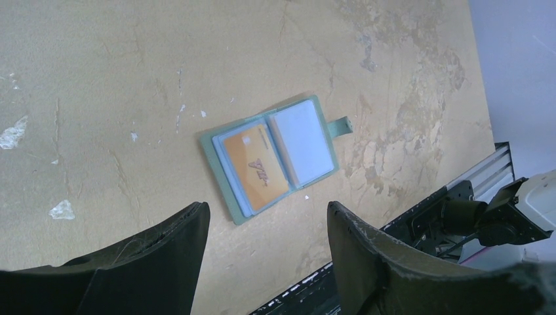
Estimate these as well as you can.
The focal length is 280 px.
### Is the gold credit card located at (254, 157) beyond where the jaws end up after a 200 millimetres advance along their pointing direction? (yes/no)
no

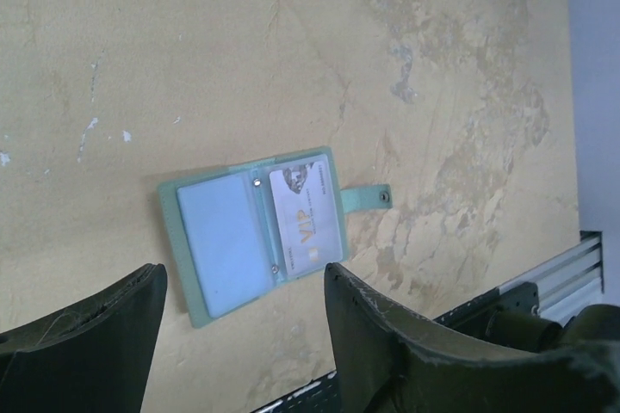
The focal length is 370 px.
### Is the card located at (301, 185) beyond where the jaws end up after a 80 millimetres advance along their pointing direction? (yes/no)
yes

